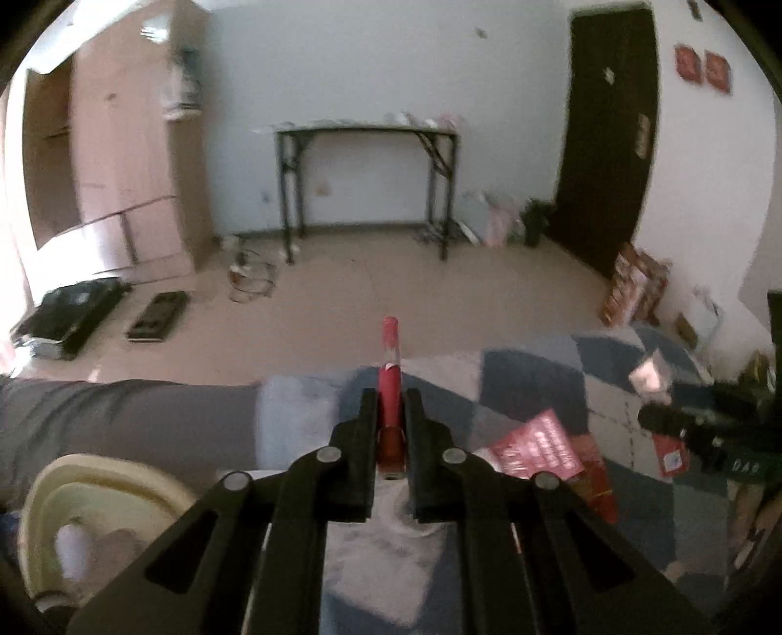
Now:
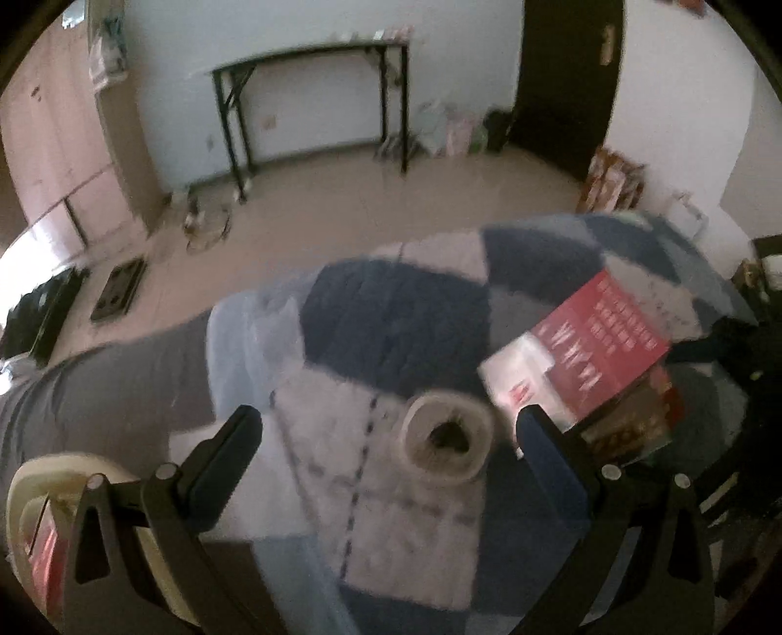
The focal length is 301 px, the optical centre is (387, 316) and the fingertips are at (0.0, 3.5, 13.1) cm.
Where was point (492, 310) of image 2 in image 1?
[474, 424]
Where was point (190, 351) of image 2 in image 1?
[242, 412]
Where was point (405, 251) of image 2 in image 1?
[420, 368]
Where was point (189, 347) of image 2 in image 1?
[242, 409]
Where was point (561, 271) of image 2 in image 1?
[539, 395]
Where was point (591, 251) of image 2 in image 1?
[573, 375]
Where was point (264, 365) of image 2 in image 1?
[300, 438]
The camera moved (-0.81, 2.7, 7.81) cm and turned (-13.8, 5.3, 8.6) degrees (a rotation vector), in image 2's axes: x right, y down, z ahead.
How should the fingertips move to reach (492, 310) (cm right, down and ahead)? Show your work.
In image 1: (474, 424)
Lens distortion: too large to triangulate
Depth by eye ≈ 20.3 cm
Right of the camera ≈ 7.5 cm
Down from the camera ≈ -0.4 cm
Offset = (right, down, depth) − fingertips = (7.5, -0.4, 20.3) − (0.0, 3.5, 13.1) = (7.5, -3.9, 7.2) cm
Is that point where the fingertips would close? no
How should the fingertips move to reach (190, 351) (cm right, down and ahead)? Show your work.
In image 1: (242, 412)
Lens distortion: too large to triangulate
Depth by eye ≈ 18.4 cm
Right of the camera ≈ -14.3 cm
Down from the camera ≈ 2.5 cm
Offset = (right, down, depth) − fingertips = (-14.3, 2.5, 18.4) − (0.0, 3.5, 13.1) = (-14.3, -1.0, 5.3) cm
Is that point where the fingertips would close? no
